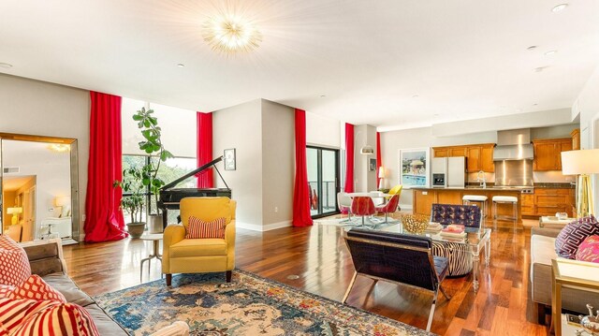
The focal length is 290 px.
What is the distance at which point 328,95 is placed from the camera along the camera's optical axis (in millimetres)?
6246

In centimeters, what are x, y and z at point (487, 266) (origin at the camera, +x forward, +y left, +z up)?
(393, -258, -135)

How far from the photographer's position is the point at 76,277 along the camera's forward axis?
354 cm

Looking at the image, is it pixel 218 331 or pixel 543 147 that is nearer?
pixel 218 331

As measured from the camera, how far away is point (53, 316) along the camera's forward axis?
0.75 meters

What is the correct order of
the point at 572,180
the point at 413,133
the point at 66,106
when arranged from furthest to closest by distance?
the point at 413,133
the point at 572,180
the point at 66,106

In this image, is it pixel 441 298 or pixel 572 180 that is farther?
pixel 572 180

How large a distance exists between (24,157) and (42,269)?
376 cm

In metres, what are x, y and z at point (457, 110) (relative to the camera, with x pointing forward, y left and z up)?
(7.72, -4.26, 1.54)

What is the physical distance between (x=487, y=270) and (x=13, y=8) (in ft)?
20.2

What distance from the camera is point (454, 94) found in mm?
6195

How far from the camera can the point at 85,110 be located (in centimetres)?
568

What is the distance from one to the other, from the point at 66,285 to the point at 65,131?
451 cm

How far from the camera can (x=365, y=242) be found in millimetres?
2629

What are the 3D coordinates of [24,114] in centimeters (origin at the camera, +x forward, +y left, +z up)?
(499, 479, 93)

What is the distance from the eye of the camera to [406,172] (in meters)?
10.8

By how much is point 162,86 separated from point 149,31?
7.09 feet

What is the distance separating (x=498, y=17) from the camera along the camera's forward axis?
10.2 ft

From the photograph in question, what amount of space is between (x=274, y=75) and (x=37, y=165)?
4.51 meters

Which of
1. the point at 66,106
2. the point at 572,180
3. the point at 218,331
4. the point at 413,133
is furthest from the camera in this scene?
the point at 413,133

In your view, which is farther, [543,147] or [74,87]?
[543,147]

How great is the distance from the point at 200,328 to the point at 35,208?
4.65 metres

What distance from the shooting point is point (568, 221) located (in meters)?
4.17
